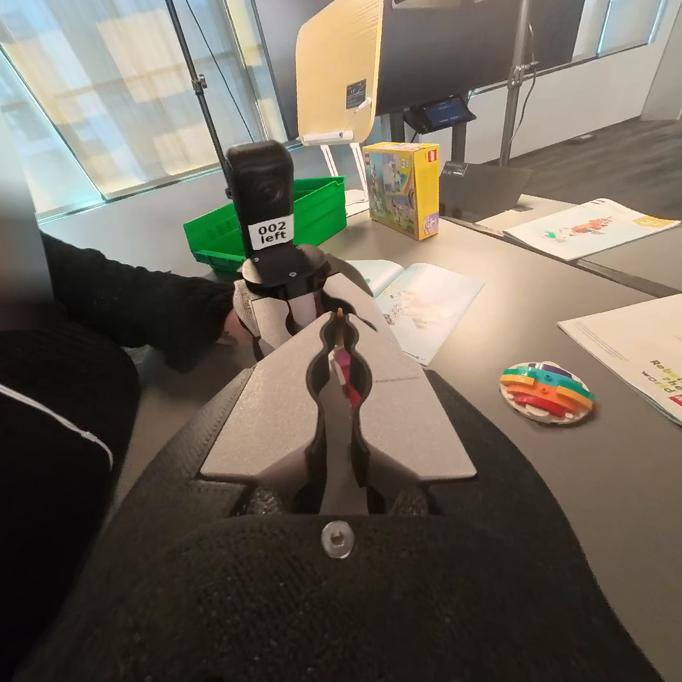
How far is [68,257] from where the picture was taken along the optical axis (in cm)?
33.6

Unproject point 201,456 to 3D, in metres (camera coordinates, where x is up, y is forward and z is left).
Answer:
(-0.028, 0.068, 0.033)

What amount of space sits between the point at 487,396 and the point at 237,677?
0.259 meters

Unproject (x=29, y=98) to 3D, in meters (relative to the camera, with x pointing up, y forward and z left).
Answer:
(1.728, 2.036, 2.218)

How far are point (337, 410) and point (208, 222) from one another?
53.8 cm

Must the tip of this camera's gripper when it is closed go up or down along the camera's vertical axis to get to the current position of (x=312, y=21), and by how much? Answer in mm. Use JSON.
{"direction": "up", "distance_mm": 706}

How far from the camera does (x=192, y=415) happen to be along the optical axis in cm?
31.1

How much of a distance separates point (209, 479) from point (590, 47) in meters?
5.114

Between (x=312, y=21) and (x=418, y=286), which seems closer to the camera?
(x=418, y=286)

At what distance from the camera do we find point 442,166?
3.016 m

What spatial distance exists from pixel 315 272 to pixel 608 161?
13.366ft

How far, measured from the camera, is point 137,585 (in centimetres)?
4.5

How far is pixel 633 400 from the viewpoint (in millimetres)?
223

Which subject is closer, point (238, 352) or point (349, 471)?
point (349, 471)

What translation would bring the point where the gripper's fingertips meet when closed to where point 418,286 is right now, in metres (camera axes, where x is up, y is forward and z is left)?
(0.059, 0.228, -0.104)

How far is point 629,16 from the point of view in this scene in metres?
2.999

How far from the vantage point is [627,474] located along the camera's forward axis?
18.7 cm

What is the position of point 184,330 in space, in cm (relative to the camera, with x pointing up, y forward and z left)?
(1.2, 34.0, 18.6)

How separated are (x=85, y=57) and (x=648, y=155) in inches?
188.64

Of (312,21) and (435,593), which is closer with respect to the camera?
(435,593)

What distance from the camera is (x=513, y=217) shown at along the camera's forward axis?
0.516 meters

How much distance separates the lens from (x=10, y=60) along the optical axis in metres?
1.925

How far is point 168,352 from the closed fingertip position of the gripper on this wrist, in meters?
0.302

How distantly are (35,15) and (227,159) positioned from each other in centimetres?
323.6

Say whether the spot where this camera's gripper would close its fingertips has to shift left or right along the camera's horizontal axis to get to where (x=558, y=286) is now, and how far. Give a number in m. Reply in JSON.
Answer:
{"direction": "right", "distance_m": 0.263}

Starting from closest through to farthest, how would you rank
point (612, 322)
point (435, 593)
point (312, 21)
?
point (435, 593), point (612, 322), point (312, 21)

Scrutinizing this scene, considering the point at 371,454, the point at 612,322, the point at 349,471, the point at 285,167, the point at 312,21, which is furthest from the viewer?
the point at 312,21
